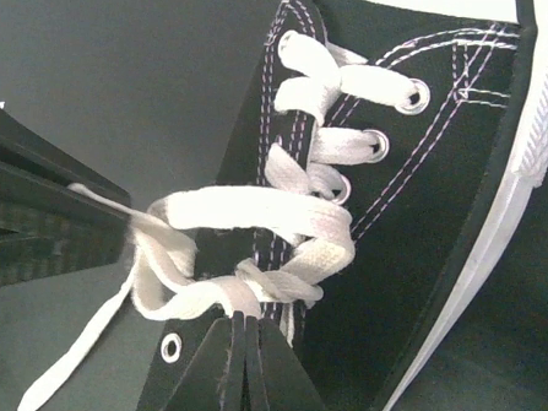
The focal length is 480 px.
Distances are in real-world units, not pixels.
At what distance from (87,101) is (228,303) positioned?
0.186 m

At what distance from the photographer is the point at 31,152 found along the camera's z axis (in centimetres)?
10.3

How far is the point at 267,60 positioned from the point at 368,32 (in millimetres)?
34

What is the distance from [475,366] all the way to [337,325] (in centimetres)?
4.1

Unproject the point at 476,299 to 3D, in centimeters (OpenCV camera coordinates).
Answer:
(5.7, 2.7, 14.3)

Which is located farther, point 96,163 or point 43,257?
point 96,163

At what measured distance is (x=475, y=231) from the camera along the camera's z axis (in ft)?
0.407

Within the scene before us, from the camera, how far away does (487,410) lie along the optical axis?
13.7 cm

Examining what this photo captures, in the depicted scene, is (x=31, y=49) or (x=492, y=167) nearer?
(x=492, y=167)

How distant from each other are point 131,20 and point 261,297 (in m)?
0.190

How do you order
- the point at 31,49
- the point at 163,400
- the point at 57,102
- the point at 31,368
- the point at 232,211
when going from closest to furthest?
1. the point at 232,211
2. the point at 163,400
3. the point at 31,368
4. the point at 57,102
5. the point at 31,49

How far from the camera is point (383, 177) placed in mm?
133

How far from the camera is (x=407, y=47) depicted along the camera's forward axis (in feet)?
0.413

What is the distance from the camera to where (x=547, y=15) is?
12.3 cm

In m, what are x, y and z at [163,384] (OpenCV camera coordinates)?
(-0.034, 0.054, 0.146)

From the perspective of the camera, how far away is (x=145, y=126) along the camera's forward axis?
8.69 inches

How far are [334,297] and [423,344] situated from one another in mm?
25

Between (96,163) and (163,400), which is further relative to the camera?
(96,163)

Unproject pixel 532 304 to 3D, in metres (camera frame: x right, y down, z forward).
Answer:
(0.069, 0.027, 0.137)

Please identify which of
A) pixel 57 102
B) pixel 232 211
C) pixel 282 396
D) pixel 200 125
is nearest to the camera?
pixel 282 396

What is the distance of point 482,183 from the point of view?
0.123 m

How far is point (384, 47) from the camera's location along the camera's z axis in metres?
0.129
